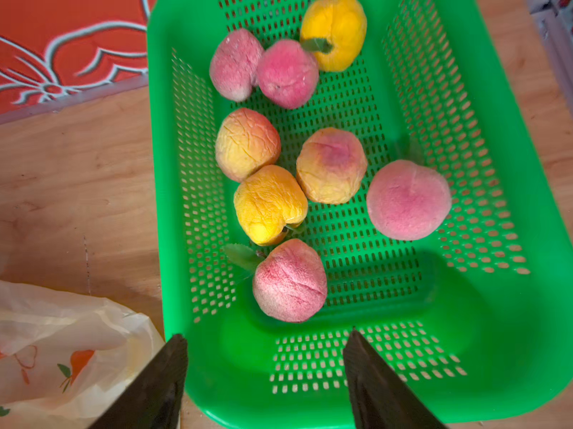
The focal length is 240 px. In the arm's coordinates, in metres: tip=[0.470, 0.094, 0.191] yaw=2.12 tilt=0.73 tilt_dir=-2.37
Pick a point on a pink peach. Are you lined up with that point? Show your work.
Pink peach: at (290, 280)
Going straight down, the gripper lands at: (292, 309)
Offset right in the picture ≈ -0.001 m
Offset up in the picture ≈ 0.022 m
Picture right, in the arm's axes = (cos(yaw), sin(yaw)) = (cos(2.12), sin(2.12)) = (-0.522, 0.853)
Picture up, in the arm's axes = (-sin(yaw), cos(yaw)) = (-0.853, -0.522)
Move = offset right × picture right + offset up × picture up = -0.001 × (-0.522, 0.853) + 0.022 × (-0.853, -0.522) = (-0.018, -0.012) m
Target = tip + move = (0.470, 0.094) + (-0.018, -0.012) = (0.452, 0.082) m
Distance to move = √((-0.018)² + (-0.012)²) = 0.022 m
Lined up (within 0.02 m)? 0.022 ≥ 0.02, so no
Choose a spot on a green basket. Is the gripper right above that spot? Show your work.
Green basket: at (545, 296)
Going straight down, the gripper lands at: (292, 309)
Offset right in the picture ≈ 0.158 m
Offset up in the picture ≈ 0.015 m
Picture right, in the arm's axes = (cos(yaw), sin(yaw)) = (cos(2.12), sin(2.12)) = (-0.522, 0.853)
Picture up, in the arm's axes = (-sin(yaw), cos(yaw)) = (-0.853, -0.522)
Move = offset right × picture right + offset up × picture up = 0.158 × (-0.522, 0.853) + 0.015 × (-0.853, -0.522) = (-0.095, 0.127) m
Target = tip + move = (0.470, 0.094) + (-0.095, 0.127) = (0.375, 0.221) m
Distance to move = √((-0.095)² + 0.127²) = 0.159 m
Lined up (within 0.02 m)? 0.159 ≥ 0.02, so no
